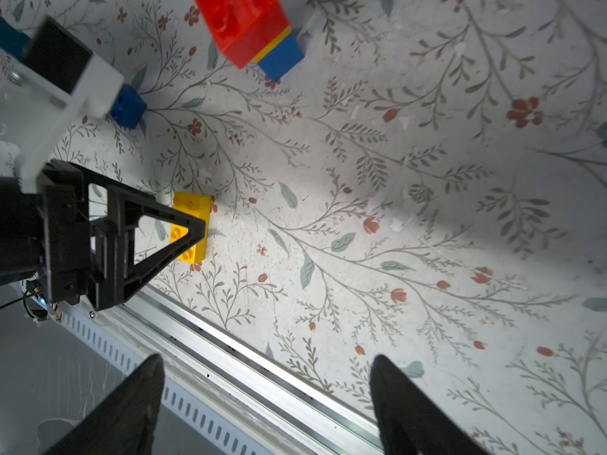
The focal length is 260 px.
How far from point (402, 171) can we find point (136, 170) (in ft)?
0.891

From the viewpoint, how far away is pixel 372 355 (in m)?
0.230

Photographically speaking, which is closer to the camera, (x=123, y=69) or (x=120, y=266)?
(x=120, y=266)

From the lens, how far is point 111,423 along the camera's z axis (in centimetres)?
6.0

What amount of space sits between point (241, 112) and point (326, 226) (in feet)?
0.410

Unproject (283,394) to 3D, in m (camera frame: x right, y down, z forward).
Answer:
(-0.022, 0.155, 0.256)

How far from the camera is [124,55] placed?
25.1 cm

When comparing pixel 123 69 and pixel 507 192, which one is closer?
pixel 507 192

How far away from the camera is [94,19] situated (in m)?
0.254

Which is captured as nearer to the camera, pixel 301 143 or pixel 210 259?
pixel 301 143

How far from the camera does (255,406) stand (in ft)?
0.873

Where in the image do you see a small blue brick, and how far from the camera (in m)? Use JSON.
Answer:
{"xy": [128, 106], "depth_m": 0.237}

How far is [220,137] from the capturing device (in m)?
0.237

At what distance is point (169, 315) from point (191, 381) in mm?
74

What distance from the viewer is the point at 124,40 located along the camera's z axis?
0.814 ft

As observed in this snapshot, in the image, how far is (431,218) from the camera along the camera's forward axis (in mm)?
207

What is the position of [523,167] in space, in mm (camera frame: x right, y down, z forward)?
(144, -38, 191)

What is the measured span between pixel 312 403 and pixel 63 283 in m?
0.230
